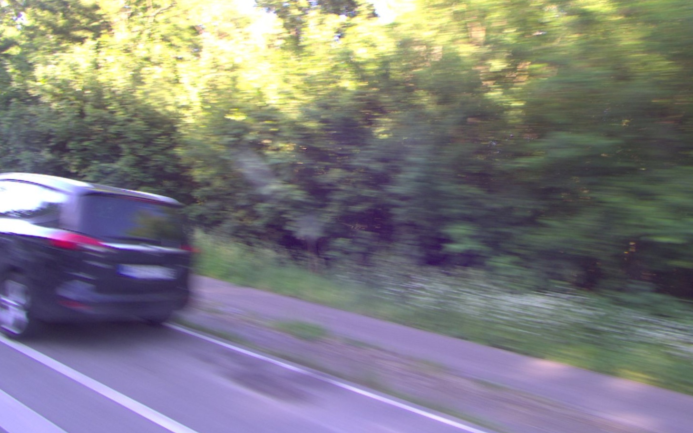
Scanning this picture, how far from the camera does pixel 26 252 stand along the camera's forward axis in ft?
15.6

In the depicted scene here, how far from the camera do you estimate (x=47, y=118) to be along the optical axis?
16.7m

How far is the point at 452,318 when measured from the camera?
29.0ft

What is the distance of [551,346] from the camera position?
7500mm

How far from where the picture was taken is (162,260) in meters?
5.21

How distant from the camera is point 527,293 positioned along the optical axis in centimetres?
861

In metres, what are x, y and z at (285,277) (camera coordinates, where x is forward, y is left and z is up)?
(11.52, 1.48, -1.45)

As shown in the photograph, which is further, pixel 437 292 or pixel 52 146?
pixel 52 146

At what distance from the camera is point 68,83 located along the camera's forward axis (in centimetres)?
1694

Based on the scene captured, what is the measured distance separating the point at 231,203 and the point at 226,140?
3.30 m

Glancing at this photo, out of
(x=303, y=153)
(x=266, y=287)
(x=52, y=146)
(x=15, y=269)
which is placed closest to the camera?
(x=15, y=269)

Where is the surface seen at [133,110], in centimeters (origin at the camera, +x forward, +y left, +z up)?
(1667, 735, 351)

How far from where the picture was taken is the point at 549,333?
7832 millimetres

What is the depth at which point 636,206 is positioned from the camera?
26.7 ft

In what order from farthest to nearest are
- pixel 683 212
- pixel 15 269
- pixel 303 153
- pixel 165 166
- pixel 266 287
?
pixel 165 166, pixel 303 153, pixel 266 287, pixel 683 212, pixel 15 269

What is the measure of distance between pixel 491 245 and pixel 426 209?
5.06 ft

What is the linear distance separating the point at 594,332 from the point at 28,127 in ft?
65.7

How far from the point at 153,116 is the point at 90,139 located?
2.83 meters

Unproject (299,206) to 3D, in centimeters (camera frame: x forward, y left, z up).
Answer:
(1227, 120, 22)

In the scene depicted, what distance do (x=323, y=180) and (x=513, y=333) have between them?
5.99 meters

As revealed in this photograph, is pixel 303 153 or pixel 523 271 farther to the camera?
pixel 303 153

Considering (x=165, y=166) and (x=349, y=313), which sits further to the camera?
(x=165, y=166)

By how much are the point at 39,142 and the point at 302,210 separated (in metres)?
12.2
